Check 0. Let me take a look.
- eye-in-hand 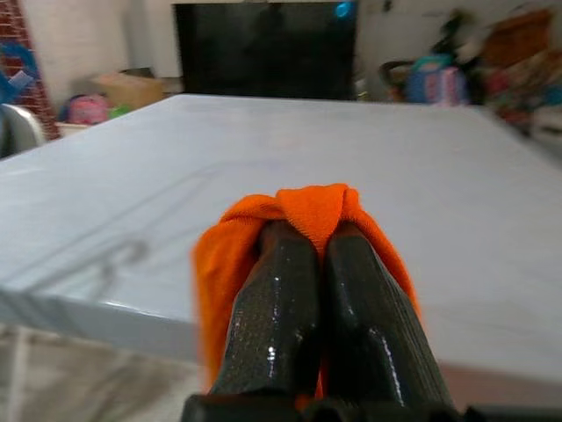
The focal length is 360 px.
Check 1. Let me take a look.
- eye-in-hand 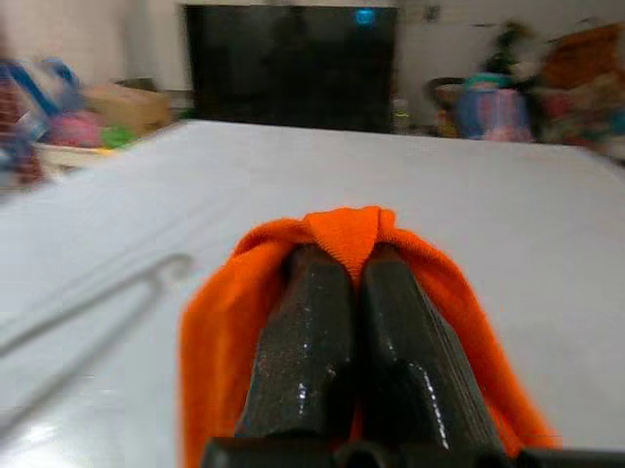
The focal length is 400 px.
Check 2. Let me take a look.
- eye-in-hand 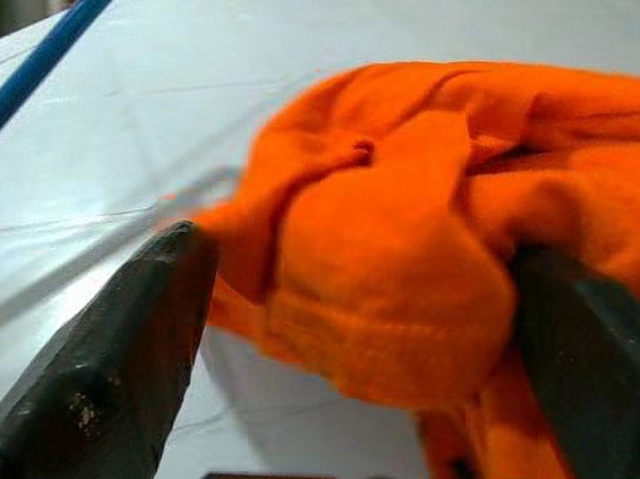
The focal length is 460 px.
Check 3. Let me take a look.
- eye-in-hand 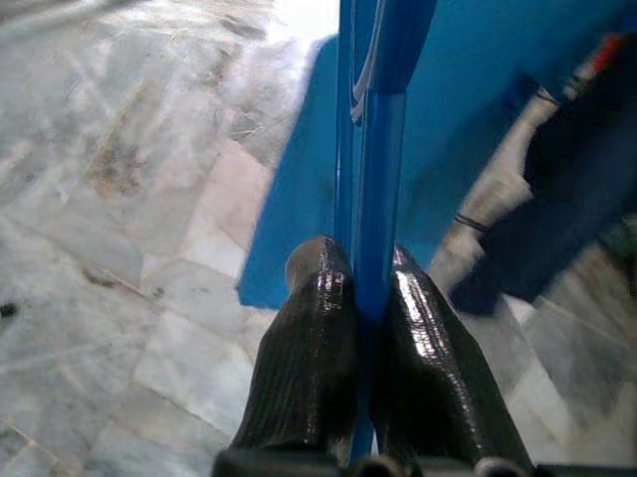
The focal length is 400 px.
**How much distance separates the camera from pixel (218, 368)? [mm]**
836 mm

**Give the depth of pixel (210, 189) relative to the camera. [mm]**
1050 mm

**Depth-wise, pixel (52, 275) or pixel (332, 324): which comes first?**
pixel (332, 324)

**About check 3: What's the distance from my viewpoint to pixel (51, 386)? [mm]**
794 mm

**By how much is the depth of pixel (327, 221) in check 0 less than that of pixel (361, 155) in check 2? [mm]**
32 mm

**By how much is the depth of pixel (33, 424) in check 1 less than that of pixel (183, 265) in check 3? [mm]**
726 mm

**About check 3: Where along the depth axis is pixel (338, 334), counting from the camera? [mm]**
60 mm

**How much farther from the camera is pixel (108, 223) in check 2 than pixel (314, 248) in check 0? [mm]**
133 mm

